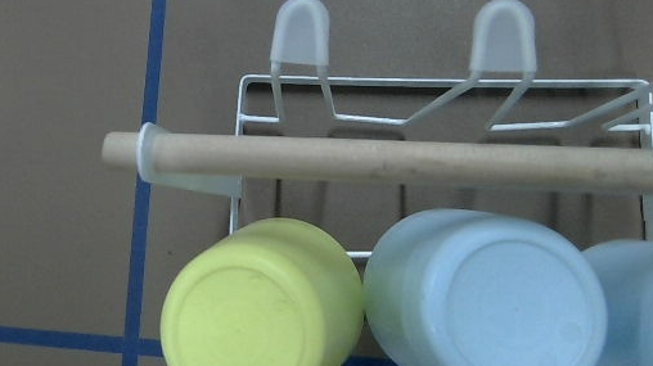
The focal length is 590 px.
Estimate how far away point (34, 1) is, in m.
0.414
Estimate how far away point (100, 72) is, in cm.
39.6
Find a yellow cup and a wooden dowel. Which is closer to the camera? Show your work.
Yellow cup: at (264, 311), depth: about 19.5 cm
Wooden dowel: at (591, 170), depth: about 16.9 cm
Compare the depths: 16.9 < 19.5
Closer to the camera: wooden dowel
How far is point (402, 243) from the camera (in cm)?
23.4
